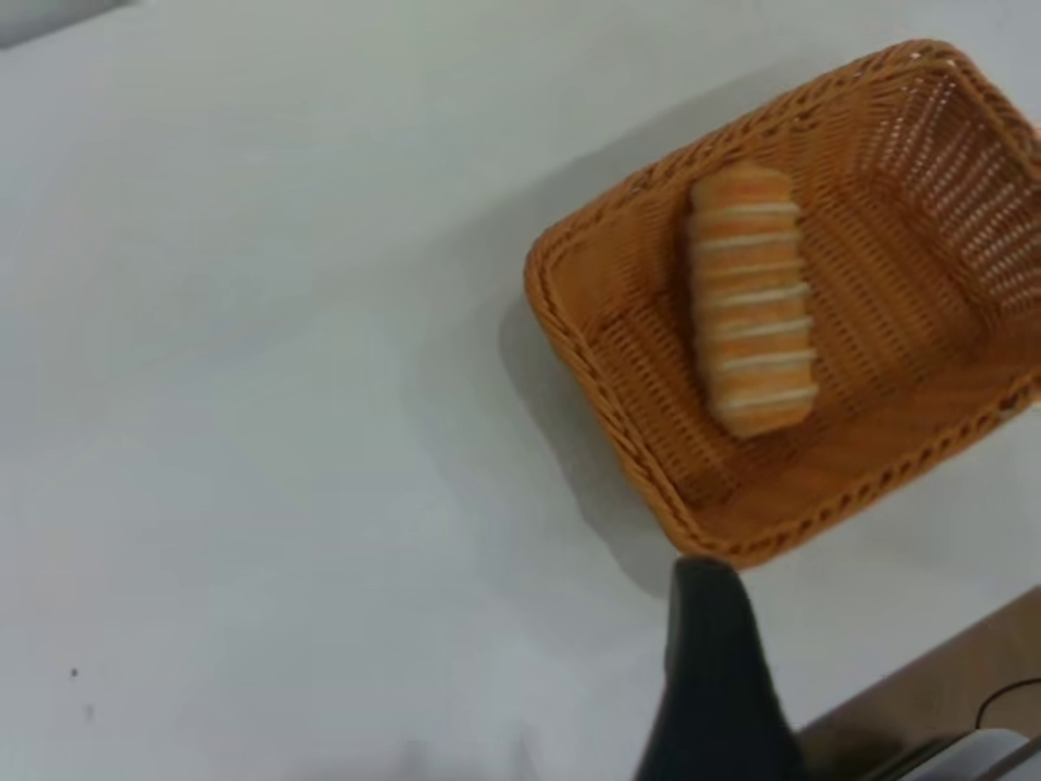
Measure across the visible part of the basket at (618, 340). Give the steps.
Actual size ~ 20.4 cm
Edge pixels: (729, 125), (930, 469)
Size in the image = sqrt((930 - 729)**2 + (469 - 125)**2) = 398 px
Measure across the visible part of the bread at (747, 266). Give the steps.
Actual size ~ 14.4 cm
Edge pixels: (738, 165), (762, 434)
Size in the image = sqrt((762 - 738)**2 + (434 - 165)**2) = 270 px
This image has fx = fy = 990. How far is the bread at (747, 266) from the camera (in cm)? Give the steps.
Depth = focal length * actual size / size in the image = 990 * 14.4 / 270 = 52.8 cm
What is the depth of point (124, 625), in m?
0.49
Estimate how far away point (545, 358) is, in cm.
55.3
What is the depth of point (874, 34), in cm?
65.9
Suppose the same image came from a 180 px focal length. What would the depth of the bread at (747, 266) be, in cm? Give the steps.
Depth = focal length * actual size / size in the image = 180 * 14.4 / 270 = 9.6 cm
